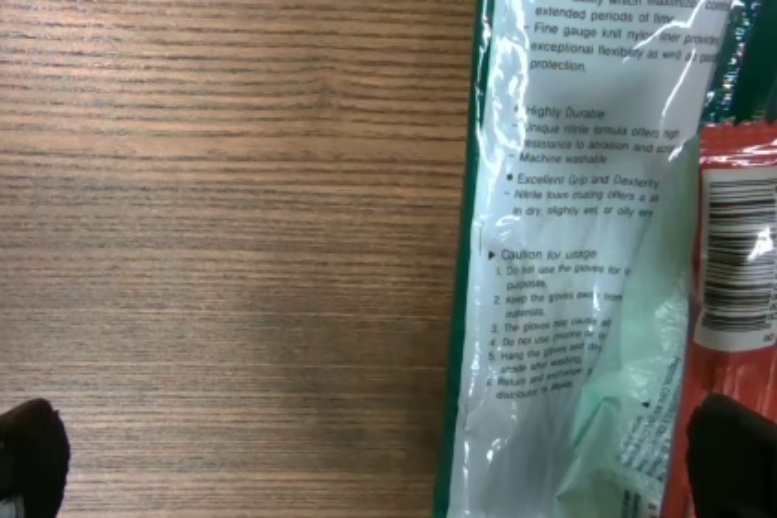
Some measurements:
How far are the fingers' ends from the red packet located at (774, 210)?
a: 77 mm
b: 117 mm
c: 180 mm
d: 275 mm
a

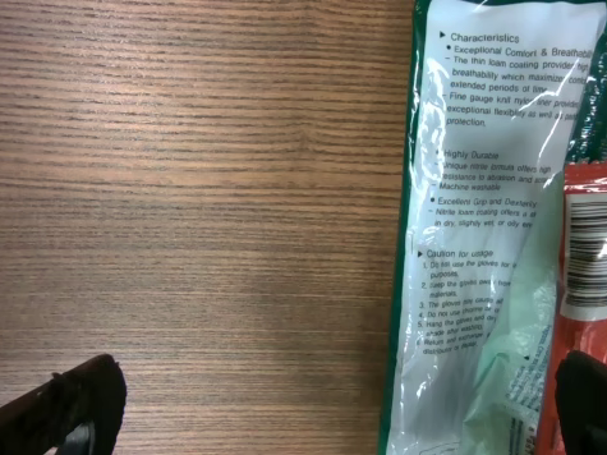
How far are the fingers' ends from the package located at (500, 70)?
a: 100 mm
b: 153 mm
a

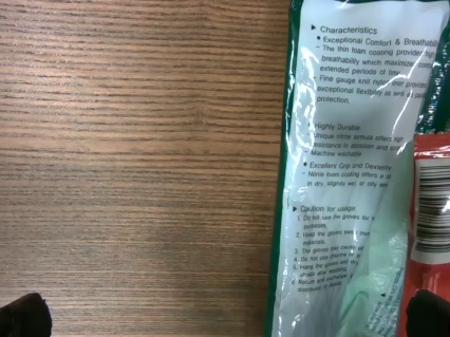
How far are the fingers' ends from the package located at (360, 58)?
a: 401 mm
b: 200 mm
c: 805 mm
d: 100 mm
d

